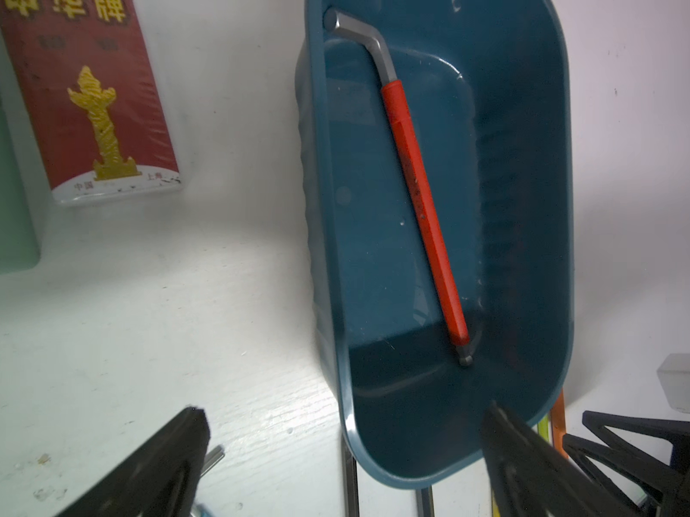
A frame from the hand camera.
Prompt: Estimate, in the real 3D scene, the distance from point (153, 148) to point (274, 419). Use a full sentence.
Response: The 3D distance between point (153, 148) and point (274, 419) comes to 15.3 cm.

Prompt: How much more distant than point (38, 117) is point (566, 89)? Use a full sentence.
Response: Compared with point (38, 117), point (566, 89) is farther from the lens by 6.1 cm.

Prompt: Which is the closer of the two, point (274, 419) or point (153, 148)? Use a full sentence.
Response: Between point (274, 419) and point (153, 148), the one more in the foreground is point (153, 148).

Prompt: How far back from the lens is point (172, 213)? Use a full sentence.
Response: In this image, the depth of point (172, 213) is roughly 15.1 cm.

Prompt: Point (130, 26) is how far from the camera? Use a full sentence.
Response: From where the picture was taken, point (130, 26) is about 12.6 cm away.

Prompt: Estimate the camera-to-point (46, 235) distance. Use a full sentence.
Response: The z-distance from the camera to point (46, 235) is 13.1 cm.

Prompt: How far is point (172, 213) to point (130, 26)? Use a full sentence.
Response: The segment joining point (172, 213) and point (130, 26) has a length of 7.8 cm.

